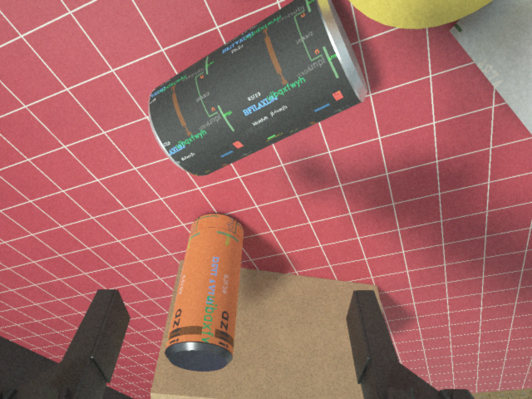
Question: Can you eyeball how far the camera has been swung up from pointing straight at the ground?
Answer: roughly 46 deg

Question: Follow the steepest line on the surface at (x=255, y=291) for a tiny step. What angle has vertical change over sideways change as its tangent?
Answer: roughly 90 deg

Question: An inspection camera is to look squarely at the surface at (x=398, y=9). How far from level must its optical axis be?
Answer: roughly 90 deg

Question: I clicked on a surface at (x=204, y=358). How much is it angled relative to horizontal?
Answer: roughly 0 deg

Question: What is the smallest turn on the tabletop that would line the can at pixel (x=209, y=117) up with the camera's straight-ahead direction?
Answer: roughly 57 deg

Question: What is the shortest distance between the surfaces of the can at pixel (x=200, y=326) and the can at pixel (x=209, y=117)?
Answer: roughly 0.089 m

